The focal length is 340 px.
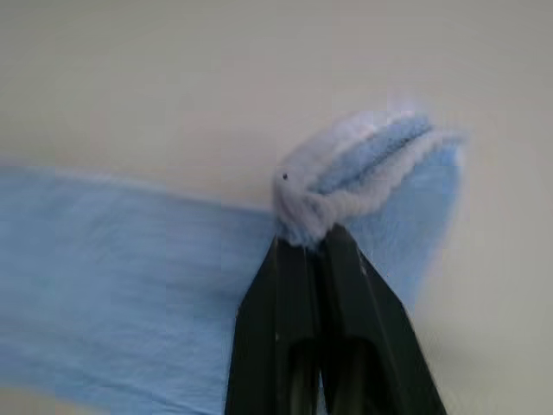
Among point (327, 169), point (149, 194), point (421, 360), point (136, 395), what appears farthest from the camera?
point (149, 194)

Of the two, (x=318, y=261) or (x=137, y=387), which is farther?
(x=137, y=387)

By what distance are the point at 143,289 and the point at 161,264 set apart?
1.6cm

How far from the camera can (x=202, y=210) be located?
203 mm

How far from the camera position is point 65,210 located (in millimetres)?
204

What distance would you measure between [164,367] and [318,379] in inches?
4.48

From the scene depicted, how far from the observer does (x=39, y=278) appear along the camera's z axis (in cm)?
17.9

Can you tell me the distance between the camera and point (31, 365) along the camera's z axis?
0.519 feet

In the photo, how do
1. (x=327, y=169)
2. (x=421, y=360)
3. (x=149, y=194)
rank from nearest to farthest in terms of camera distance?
(x=421, y=360) → (x=327, y=169) → (x=149, y=194)

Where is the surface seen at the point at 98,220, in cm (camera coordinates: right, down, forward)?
(-10.1, 0.8, 19.9)

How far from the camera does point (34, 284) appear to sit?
17.8cm

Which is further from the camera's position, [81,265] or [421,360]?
[81,265]

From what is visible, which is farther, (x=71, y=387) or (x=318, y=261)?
(x=71, y=387)

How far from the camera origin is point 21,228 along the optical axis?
0.645ft

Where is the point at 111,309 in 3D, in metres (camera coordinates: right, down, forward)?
(-0.079, 0.051, 0.168)

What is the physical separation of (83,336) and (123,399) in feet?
0.119

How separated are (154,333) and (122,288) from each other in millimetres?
30

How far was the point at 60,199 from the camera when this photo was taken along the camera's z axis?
20.9 cm

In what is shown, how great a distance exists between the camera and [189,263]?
18.4cm

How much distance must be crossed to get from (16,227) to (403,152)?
0.211 metres

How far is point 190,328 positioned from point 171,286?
0.025m

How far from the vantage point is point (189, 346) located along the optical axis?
159mm

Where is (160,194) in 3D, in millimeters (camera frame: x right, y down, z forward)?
(-69, -8, 212)
